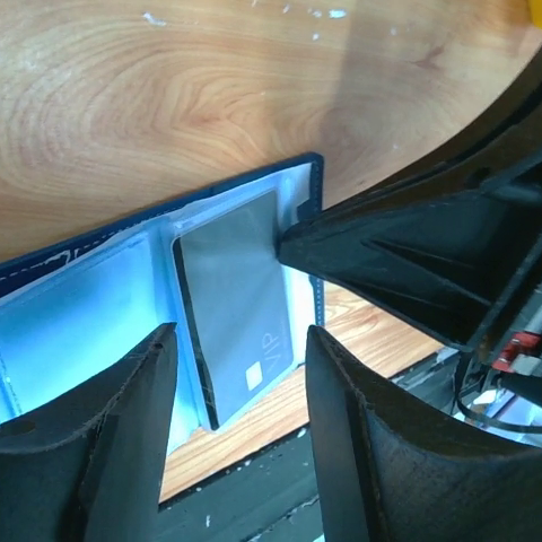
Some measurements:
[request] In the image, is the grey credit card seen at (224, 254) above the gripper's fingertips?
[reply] yes
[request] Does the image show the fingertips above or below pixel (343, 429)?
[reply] above
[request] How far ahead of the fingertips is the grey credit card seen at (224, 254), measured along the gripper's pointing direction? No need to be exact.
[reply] 4 centimeters
